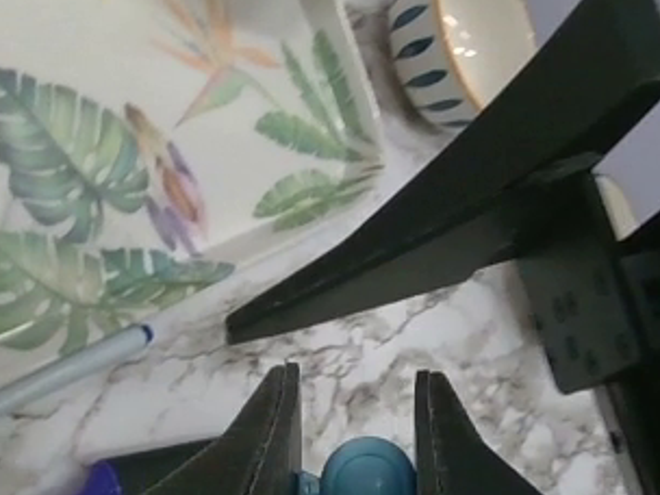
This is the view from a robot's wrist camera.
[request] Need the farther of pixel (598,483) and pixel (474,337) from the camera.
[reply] Probably pixel (598,483).
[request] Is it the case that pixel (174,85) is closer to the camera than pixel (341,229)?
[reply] yes
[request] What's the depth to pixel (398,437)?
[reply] The camera is 42.7 cm from pixel (398,437).
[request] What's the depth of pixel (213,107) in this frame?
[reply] Close to 36.7 cm.
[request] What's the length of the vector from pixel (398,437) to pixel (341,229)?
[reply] 10.9 cm
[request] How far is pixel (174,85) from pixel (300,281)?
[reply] Close to 18.4 cm.
